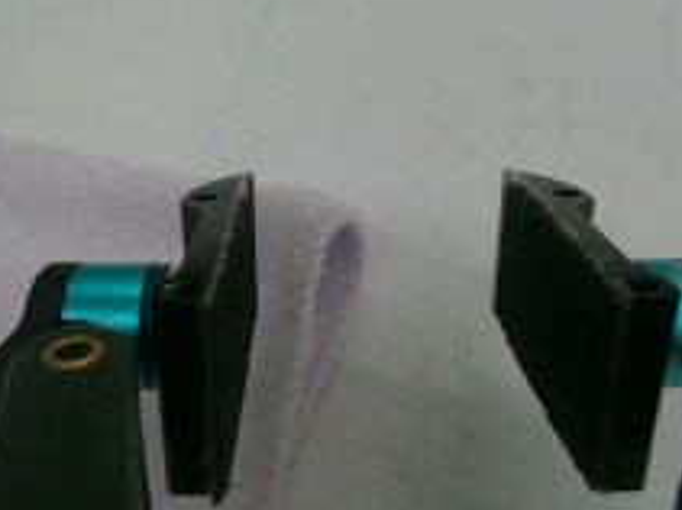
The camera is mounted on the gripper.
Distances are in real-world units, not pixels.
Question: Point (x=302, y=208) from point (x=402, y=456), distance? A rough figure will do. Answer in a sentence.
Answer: The distance from point (x=302, y=208) to point (x=402, y=456) is 2 inches.

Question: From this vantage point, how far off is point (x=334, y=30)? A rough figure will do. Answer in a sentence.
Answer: The distance from the camera to point (x=334, y=30) is 6 inches.

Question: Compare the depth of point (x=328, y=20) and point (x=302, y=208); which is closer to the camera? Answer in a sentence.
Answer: When point (x=328, y=20) and point (x=302, y=208) are compared by distance to the camera, the closer is point (x=302, y=208).

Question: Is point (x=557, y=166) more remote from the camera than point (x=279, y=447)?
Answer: yes

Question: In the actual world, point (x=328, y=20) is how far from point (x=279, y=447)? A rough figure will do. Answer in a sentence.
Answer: Point (x=279, y=447) lies at a distance from point (x=328, y=20) of about 4 inches.

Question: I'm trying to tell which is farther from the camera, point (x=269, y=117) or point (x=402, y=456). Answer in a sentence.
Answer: Looking at point (x=269, y=117) and point (x=402, y=456), the one further back is point (x=269, y=117).

